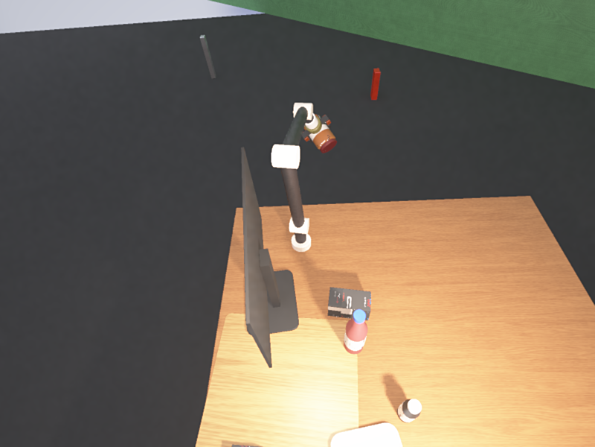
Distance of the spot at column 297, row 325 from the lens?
103.2 centimeters

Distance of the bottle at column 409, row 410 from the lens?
78.3 centimeters

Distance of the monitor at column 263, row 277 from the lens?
90.8 centimeters

